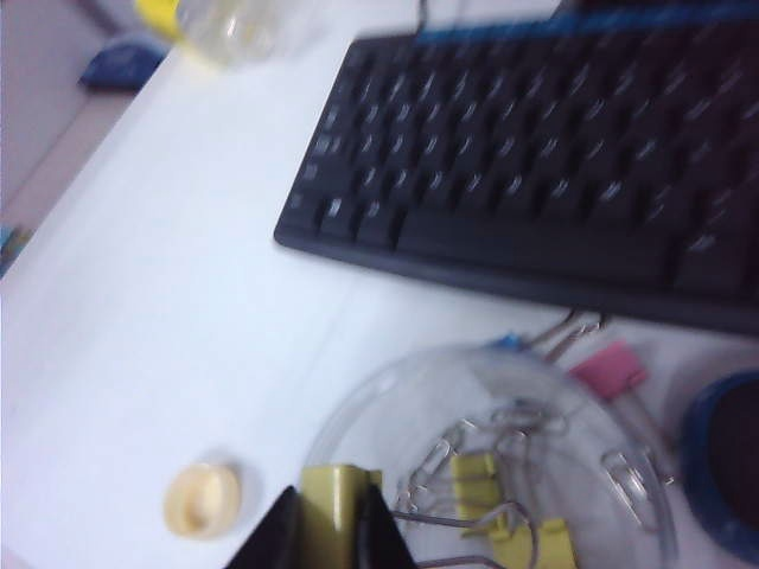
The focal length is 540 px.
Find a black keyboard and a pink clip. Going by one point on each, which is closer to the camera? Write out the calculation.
Black keyboard: pixel (565, 159), depth ~ 22.7 cm
Pink clip: pixel (612, 370), depth ~ 19.5 cm
Compare the depths: 19.5 < 22.7
Closer: pink clip
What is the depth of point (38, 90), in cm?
61.4
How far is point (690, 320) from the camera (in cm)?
18.6
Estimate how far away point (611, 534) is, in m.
0.177
